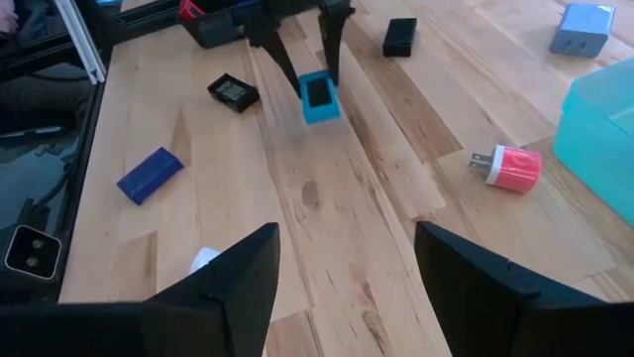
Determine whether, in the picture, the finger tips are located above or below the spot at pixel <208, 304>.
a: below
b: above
b
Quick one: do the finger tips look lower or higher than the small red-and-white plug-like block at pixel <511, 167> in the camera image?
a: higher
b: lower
b
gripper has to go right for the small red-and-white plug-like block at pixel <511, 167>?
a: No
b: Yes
b
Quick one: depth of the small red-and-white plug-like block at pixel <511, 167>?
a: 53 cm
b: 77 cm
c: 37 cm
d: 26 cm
d
